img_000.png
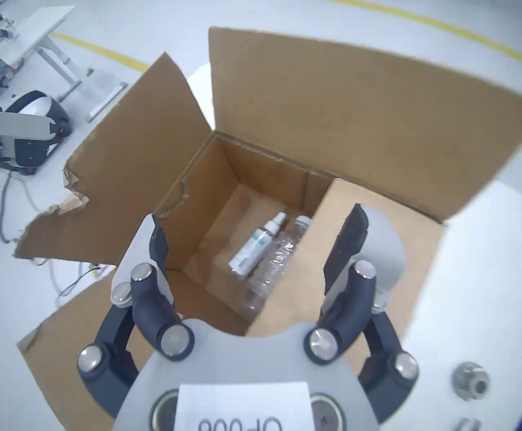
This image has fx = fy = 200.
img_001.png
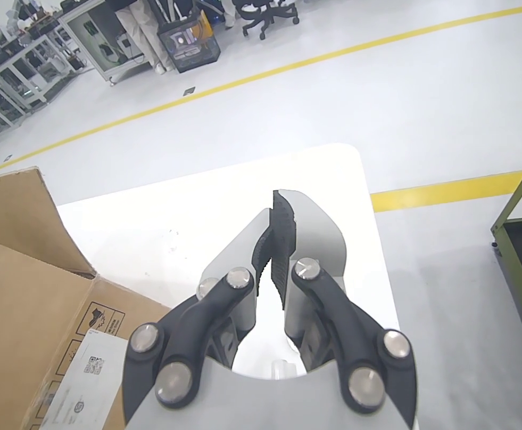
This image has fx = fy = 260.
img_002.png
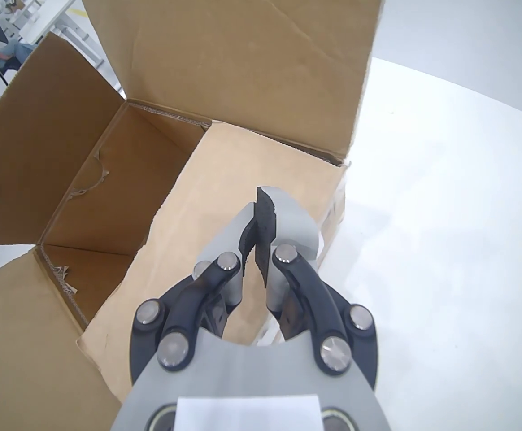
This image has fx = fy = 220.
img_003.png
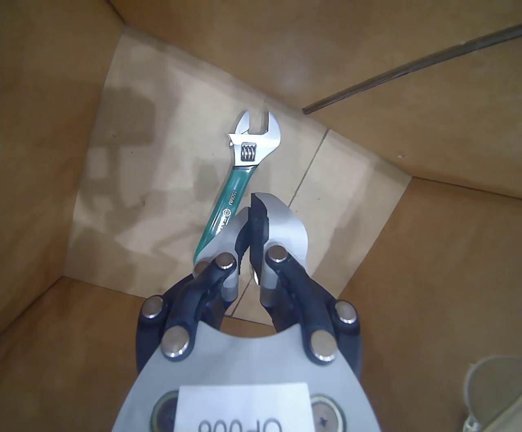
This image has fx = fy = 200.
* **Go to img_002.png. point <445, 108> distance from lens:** 11 in
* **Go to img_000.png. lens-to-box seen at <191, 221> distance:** 13 in
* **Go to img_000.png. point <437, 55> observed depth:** 46 in
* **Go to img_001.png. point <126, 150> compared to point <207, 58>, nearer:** point <126, 150>
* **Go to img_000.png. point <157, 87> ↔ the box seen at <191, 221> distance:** 8 in
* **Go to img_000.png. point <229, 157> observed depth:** 13 in
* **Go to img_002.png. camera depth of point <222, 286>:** 3 in
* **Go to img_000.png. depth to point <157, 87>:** 7 in
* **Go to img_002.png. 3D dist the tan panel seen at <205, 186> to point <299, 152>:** 3 in
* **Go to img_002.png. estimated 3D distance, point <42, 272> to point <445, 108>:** 22 in
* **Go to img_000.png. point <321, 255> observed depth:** 8 in
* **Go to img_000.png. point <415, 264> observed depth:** 7 in
